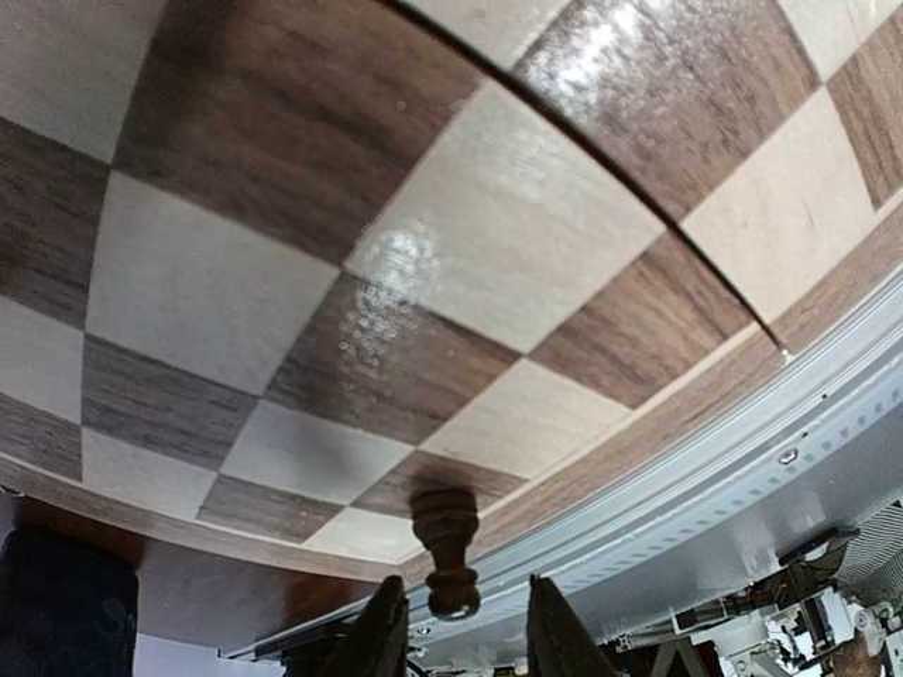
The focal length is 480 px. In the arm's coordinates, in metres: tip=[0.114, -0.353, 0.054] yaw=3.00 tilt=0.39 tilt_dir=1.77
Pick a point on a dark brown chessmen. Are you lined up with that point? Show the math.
Dark brown chessmen: at (446, 522)
Spot straight below the gripper: (469, 599)
Offset right in the image ≈ -0.003 m
Offset up in the image ≈ 0.007 m
Image right, in the arm's axes = (cos(yaw), sin(yaw)) = (cos(3.00), sin(3.00)) = (-0.990, 0.141)
Image up, in the arm's axes = (-sin(yaw), cos(yaw)) = (-0.141, -0.990)
Move = offset right × image right + offset up × image up = -0.003 × (-0.990, 0.141) + 0.007 × (-0.141, -0.990) = (0.002, -0.007) m
New position = tip + move = (0.114, -0.353) + (0.002, -0.007) = (0.116, -0.360) m
Distance to move = √(0.002² + (-0.007)²) = 0.007 m
Lined up (within 0.02 m)? 0.007 < 0.02, so yes
